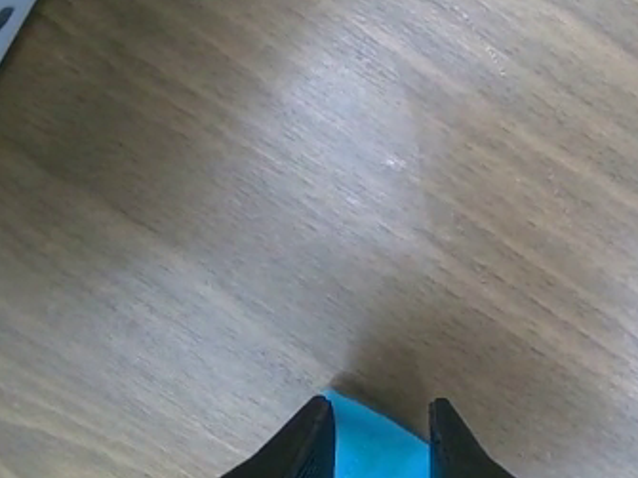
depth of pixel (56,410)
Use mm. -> 175 millimetres.
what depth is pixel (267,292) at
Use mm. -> 161 millimetres.
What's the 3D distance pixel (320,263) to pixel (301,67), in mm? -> Somewhere around 40 millimetres.
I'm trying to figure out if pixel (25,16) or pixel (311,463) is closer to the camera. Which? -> The closer one is pixel (311,463).
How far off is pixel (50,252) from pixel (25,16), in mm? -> About 48 millimetres apart.
